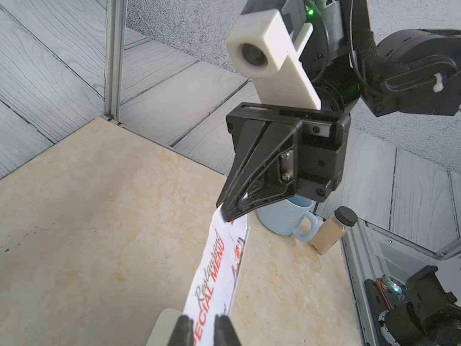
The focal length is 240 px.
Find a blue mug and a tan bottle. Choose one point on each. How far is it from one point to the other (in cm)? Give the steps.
Blue mug: at (287, 215), depth: about 50.1 cm
Tan bottle: at (335, 226), depth: about 49.2 cm
Difference across the image: about 9.7 cm
Depth difference = 50.1 - 49.2 = 0.9 cm
Total distance = sqrt(difference across the image^2 + depth difference^2) = sqrt(9.7^2 + 0.9^2) = 9.7 cm
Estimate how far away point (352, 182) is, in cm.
63.2
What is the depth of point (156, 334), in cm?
32.6
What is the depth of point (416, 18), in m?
0.434
